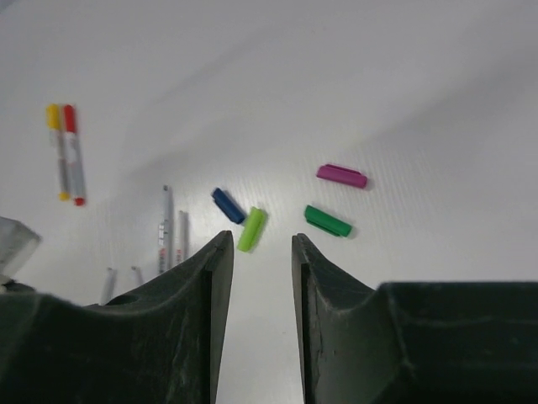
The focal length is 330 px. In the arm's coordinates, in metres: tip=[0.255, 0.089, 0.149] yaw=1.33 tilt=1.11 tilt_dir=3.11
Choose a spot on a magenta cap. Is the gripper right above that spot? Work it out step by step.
Magenta cap: pixel (333, 172)
Spot straight below the gripper: (336, 249)
Error right in the picture ≈ 0.002 m
Error up in the picture ≈ 0.064 m
Picture right, in the arm's axes = (cos(yaw), sin(yaw)) = (cos(1.33), sin(1.33)) = (0.238, 0.971)
Picture up, in the arm's axes = (-sin(yaw), cos(yaw)) = (-0.971, 0.238)
Move = error right × picture right + error up × picture up = 0.002 × (0.238, 0.971) + 0.064 × (-0.971, 0.238) = (-0.062, 0.017) m
Goal = tip + move = (0.255, 0.089) + (-0.062, 0.017) = (0.193, 0.106) m
Distance to move = √((-0.062)² + 0.017²) = 0.064 m
Lined up (within 0.02 m)? 0.064 ≥ 0.02, so no
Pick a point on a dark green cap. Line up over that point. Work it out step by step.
Dark green cap: pixel (316, 216)
Spot straight below the gripper: (336, 249)
Error right in the picture ≈ -0.014 m
Error up in the picture ≈ 0.027 m
Picture right, in the arm's axes = (cos(yaw), sin(yaw)) = (cos(1.33), sin(1.33)) = (0.238, 0.971)
Picture up, in the arm's axes = (-sin(yaw), cos(yaw)) = (-0.971, 0.238)
Move = error right × picture right + error up × picture up = -0.014 × (0.238, 0.971) + 0.027 × (-0.971, 0.238) = (-0.030, -0.007) m
Goal = tip + move = (0.255, 0.089) + (-0.030, -0.007) = (0.225, 0.082) m
Distance to move = √((-0.030)² + (-0.007)²) = 0.031 m
Already lined up (within 0.02 m)? 0.031 ≥ 0.02, so no
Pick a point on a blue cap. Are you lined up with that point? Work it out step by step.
Blue cap: pixel (227, 205)
Spot straight below the gripper: (336, 249)
Error right in the picture ≈ -0.100 m
Error up in the picture ≈ 0.041 m
Picture right, in the arm's axes = (cos(yaw), sin(yaw)) = (cos(1.33), sin(1.33)) = (0.238, 0.971)
Picture up, in the arm's axes = (-sin(yaw), cos(yaw)) = (-0.971, 0.238)
Move = error right × picture right + error up × picture up = -0.100 × (0.238, 0.971) + 0.041 × (-0.971, 0.238) = (-0.064, -0.087) m
Goal = tip + move = (0.255, 0.089) + (-0.064, -0.087) = (0.191, 0.002) m
Distance to move = √((-0.064)² + (-0.087)²) = 0.108 m
Lined up (within 0.02 m)? 0.108 ≥ 0.02, so no
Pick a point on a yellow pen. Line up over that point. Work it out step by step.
Yellow pen: pixel (53, 109)
Spot straight below the gripper: (336, 249)
Error right in the picture ≈ -0.374 m
Error up in the picture ≈ 0.189 m
Picture right, in the arm's axes = (cos(yaw), sin(yaw)) = (cos(1.33), sin(1.33)) = (0.238, 0.971)
Picture up, in the arm's axes = (-sin(yaw), cos(yaw)) = (-0.971, 0.238)
Move = error right × picture right + error up × picture up = -0.374 × (0.238, 0.971) + 0.189 × (-0.971, 0.238) = (-0.273, -0.318) m
Goal = tip + move = (0.255, 0.089) + (-0.273, -0.318) = (-0.018, -0.229) m
Distance to move = √((-0.273)² + (-0.318)²) = 0.419 m
Already lined up (within 0.02 m)? 0.419 ≥ 0.02, so no
